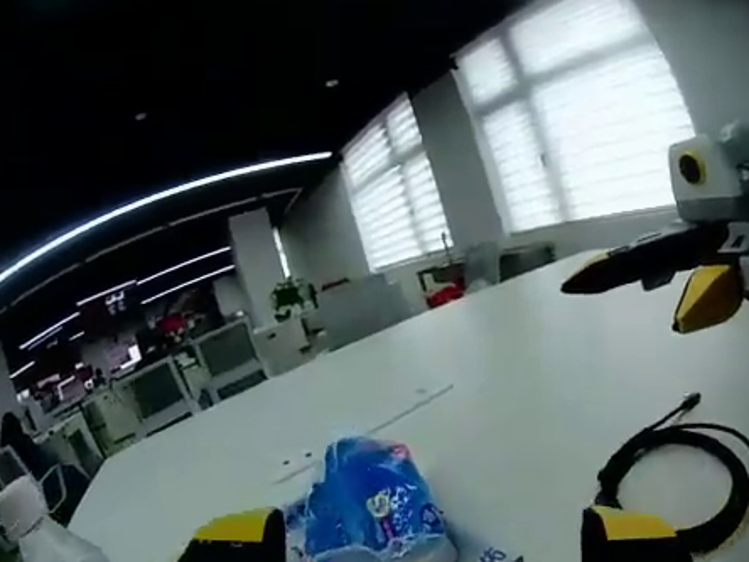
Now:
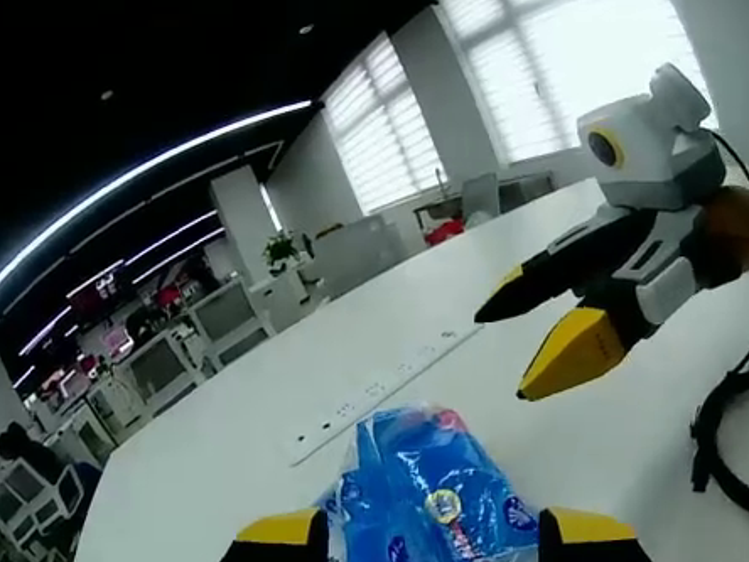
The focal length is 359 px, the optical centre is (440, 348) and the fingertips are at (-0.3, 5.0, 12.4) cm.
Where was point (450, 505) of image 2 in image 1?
[384, 506]
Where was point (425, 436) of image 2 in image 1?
[378, 459]
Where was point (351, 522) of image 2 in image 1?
[314, 519]
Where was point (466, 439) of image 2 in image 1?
[409, 465]
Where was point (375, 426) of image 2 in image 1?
[338, 445]
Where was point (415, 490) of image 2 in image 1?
[361, 494]
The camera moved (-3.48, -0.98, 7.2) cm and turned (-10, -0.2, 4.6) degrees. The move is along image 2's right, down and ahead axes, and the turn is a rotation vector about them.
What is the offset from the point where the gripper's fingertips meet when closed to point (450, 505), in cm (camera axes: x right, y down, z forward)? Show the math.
Match in image 1: (384, 506)
Lens distortion: too large to triangulate
Estimated depth ≈ 16.8 cm
Right of the camera ≈ 0.5 cm
Down from the camera ≈ 7.9 cm
Offset = (right, down, depth) - fingertips = (0.5, 7.9, 16.8) - (-0.3, 5.0, 12.4) = (0.8, 2.9, 4.4) cm
Is that point where the fingertips would close? no
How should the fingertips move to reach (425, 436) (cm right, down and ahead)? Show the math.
Match in image 1: (378, 459)
Lens distortion: too large to triangulate
Estimated depth ≈ 21.5 cm
Right of the camera = (x - centre x) · depth / focal length = (425 - 440) · 21.5 / 359 = -0.9 cm
Down from the camera = (y - centre y) · depth / focal length = (436 - 348) · 21.5 / 359 = 5.3 cm
Offset = (right, down, depth) - fingertips = (-0.9, 5.3, 21.5) - (-0.3, 5.0, 12.4) = (-0.6, 0.3, 9.1) cm
Is that point where the fingertips would close? no
